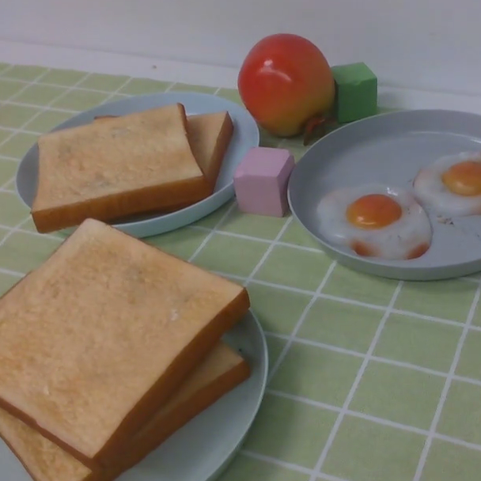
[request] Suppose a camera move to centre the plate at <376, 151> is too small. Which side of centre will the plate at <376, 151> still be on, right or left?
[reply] right
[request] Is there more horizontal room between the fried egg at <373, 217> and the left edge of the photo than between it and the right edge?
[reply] yes
